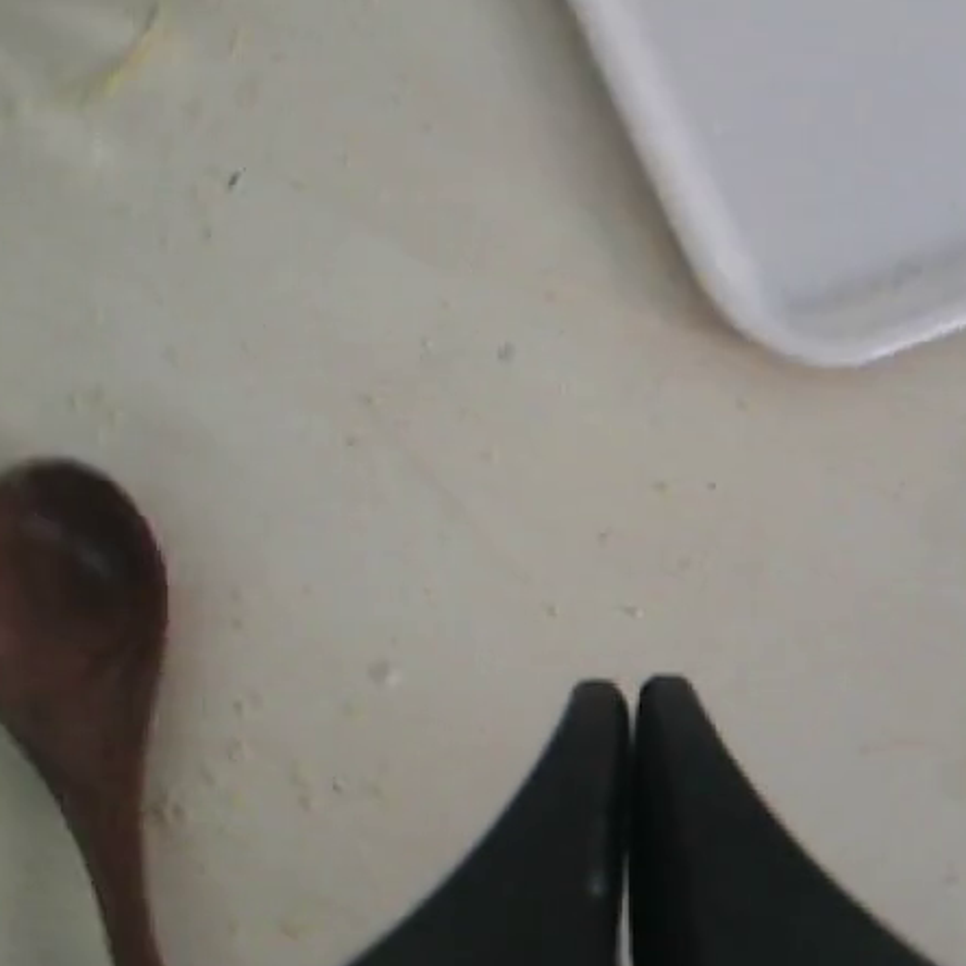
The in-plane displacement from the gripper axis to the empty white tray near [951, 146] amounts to 3 inches to the right and 2 inches up.
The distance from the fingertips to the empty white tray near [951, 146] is 9 inches.
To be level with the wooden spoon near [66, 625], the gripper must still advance 3 inches.
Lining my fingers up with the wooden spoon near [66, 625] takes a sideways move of 4 inches to the left.
